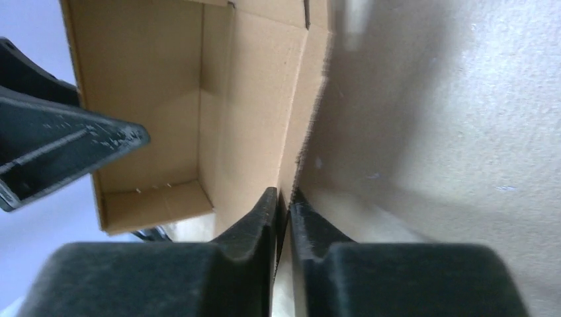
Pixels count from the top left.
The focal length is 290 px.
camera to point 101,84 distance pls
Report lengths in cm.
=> Roughly 19.6 centimeters from the viewpoint.
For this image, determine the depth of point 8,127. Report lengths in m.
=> It's about 0.160 meters away.
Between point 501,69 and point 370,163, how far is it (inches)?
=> roughly 2.6 inches
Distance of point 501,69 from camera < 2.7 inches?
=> No
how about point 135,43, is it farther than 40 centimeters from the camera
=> No
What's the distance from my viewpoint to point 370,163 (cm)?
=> I'd say 14.5 centimeters.
